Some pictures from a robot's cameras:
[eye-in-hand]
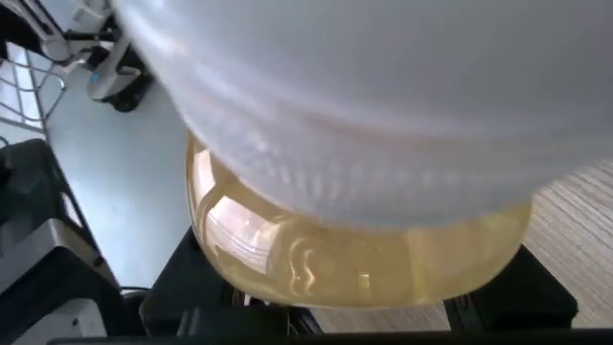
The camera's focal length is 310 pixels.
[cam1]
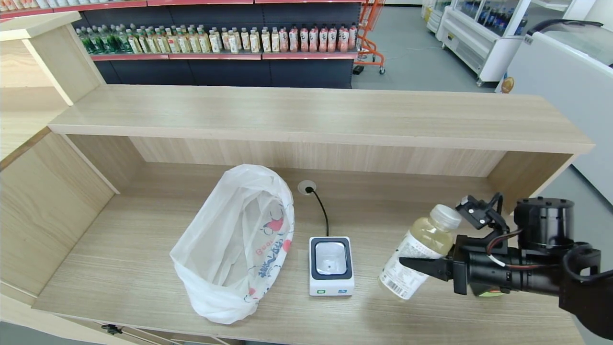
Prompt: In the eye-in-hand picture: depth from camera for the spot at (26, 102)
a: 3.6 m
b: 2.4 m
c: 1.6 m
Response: b

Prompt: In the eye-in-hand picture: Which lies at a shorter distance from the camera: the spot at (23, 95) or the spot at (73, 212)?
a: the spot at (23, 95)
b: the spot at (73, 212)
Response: b

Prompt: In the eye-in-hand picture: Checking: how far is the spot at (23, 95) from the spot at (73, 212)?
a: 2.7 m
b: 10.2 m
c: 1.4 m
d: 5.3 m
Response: a

